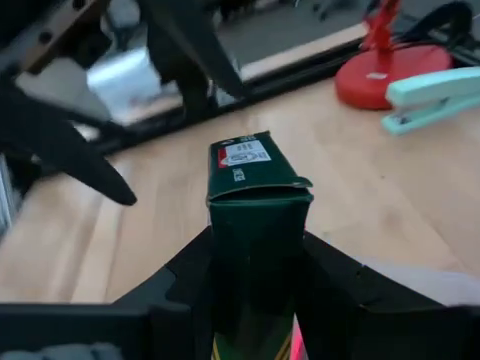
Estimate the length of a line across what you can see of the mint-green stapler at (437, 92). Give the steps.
Physical span ≈ 5.5 cm
Opposite edges: (430, 73), (446, 117)
Apparent span = √((446 - 430)² + (117 - 73)²) = 47 px
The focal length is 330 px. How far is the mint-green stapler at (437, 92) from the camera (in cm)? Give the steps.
Depth = focal length · physical span / apparent span = 330 · 5.5 / 47 = 38.6 cm
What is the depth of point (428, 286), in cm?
21.7
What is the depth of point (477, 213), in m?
0.278
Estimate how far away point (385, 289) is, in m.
0.063
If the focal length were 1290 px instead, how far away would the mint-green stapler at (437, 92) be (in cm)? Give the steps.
Depth = focal length · physical span / apparent span = 1290 · 5.5 / 47 = 151.0 cm
